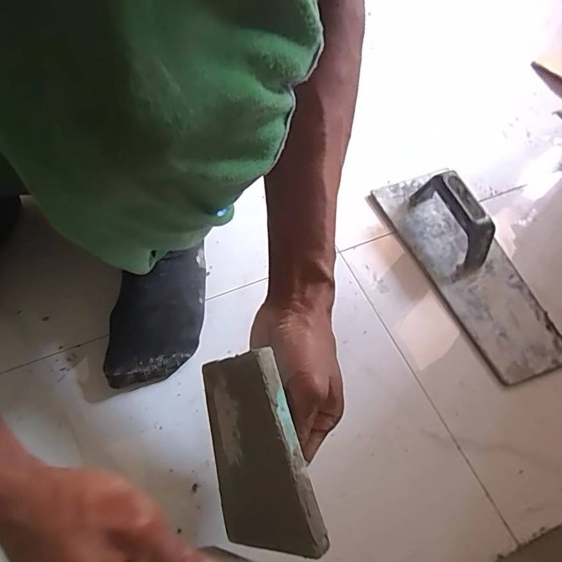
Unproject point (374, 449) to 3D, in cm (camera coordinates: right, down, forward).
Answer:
(9.6, 18.3, 45.2)

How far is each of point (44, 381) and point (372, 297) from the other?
15.83 inches

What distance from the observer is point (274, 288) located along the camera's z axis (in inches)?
14.61

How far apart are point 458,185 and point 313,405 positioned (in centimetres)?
37.6

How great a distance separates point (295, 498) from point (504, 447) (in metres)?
0.292

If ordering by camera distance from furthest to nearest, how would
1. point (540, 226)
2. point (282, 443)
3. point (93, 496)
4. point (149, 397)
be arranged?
point (540, 226) → point (149, 397) → point (282, 443) → point (93, 496)

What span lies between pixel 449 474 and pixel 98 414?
37.9 centimetres

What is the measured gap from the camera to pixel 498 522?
43.5cm

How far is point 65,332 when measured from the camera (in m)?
0.473

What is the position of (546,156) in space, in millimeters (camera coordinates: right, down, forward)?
(371, -168, 709)

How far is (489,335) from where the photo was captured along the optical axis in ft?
1.761

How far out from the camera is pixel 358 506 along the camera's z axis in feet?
1.381

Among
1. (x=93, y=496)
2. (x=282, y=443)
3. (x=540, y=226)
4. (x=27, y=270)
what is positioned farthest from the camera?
(x=540, y=226)

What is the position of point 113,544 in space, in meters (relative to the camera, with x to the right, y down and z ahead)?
(-0.088, 0.139, 0.196)

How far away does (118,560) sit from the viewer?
195 mm

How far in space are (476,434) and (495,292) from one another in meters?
0.182

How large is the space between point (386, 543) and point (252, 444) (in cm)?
20.9

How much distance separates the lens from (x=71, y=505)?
0.199 m

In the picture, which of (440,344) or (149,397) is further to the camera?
(440,344)

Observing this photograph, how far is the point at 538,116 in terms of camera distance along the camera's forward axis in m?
0.750

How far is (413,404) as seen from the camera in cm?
48.5

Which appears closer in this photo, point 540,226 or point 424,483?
point 424,483

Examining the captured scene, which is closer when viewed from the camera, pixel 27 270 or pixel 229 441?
pixel 229 441
